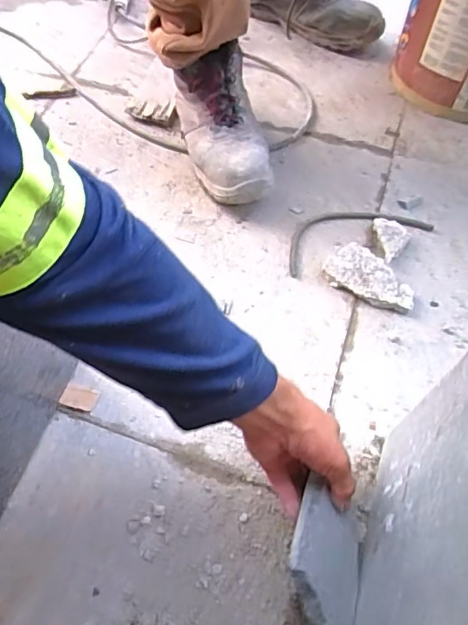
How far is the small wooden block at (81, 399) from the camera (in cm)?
63.7
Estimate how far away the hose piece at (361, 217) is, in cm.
76.5
